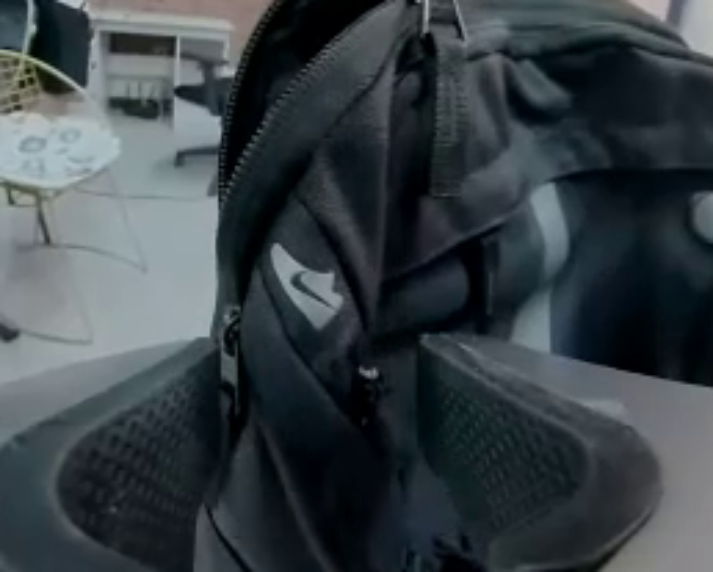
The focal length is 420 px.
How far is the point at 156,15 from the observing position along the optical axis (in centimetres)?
221.7

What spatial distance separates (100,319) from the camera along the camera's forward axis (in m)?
1.166

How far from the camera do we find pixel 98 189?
1.710 meters

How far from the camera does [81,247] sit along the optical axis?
1.383 meters

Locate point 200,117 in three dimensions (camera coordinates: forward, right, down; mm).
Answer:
(2419, -1014, -1045)

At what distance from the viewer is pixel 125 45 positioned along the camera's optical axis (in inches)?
88.99

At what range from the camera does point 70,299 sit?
1183mm

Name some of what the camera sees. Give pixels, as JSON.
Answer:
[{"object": "backpack", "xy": [473, 153]}]

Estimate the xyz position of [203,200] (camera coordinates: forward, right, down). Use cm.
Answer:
(183.4, -70.8, -36.9)

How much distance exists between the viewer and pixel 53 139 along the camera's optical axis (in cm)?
99.9

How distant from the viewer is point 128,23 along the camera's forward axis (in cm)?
199.9
